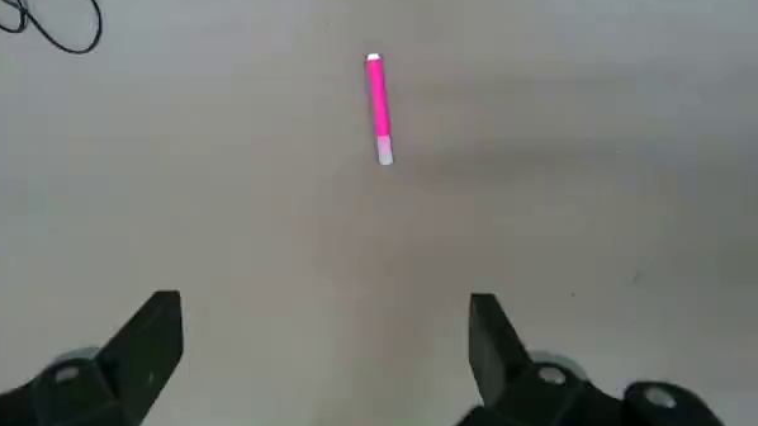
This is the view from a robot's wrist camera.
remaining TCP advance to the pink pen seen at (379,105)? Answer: approx. 43.5 cm
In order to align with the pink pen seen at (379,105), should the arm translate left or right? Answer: right
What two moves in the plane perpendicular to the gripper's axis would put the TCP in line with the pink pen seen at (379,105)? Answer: 3.0 cm to the right; 3.8 cm up
